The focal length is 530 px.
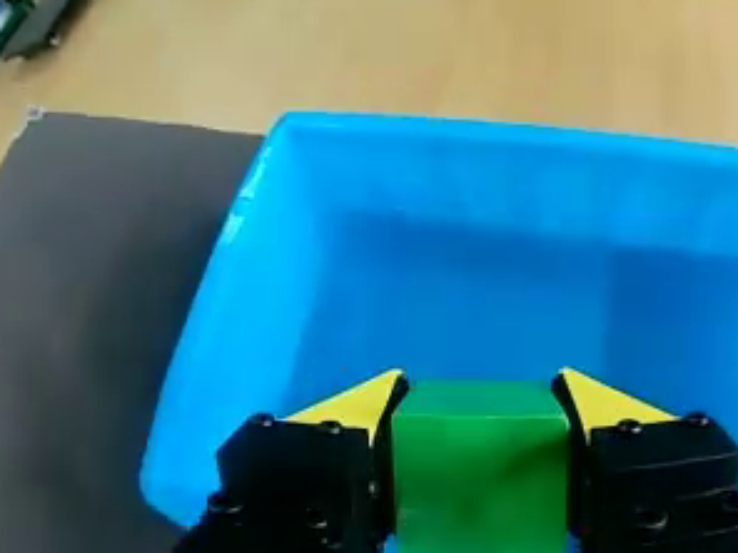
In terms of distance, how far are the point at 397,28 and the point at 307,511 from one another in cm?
145.6

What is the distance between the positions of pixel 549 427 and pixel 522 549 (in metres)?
0.024

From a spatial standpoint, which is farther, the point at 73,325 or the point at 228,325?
the point at 73,325

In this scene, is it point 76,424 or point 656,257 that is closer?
point 656,257

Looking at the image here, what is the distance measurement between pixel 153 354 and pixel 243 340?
0.370 ft

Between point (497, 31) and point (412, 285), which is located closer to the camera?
point (412, 285)

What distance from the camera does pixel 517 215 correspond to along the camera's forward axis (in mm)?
217

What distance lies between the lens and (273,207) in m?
0.220

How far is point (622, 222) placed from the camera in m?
0.195

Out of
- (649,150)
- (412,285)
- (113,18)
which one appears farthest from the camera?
(113,18)

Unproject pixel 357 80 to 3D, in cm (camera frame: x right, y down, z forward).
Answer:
(-4.2, -50.2, 131.1)

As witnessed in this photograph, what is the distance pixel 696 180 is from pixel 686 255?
0.187 ft

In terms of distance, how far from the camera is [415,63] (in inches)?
49.81

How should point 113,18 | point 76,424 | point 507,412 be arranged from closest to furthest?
point 507,412, point 76,424, point 113,18

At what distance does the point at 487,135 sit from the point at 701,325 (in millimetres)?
121

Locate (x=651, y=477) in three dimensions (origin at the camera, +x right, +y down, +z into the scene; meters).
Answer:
(0.041, 0.033, 0.070)

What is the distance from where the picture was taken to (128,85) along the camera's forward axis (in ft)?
5.538

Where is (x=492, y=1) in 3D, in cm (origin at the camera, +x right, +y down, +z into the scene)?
(31.2, -74.6, 126.6)

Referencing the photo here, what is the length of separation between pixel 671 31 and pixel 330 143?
1.233 metres

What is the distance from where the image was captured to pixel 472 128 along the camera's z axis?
183 mm

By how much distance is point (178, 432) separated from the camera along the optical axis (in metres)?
0.184

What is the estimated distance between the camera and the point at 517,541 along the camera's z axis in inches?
3.37

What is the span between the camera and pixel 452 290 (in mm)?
236
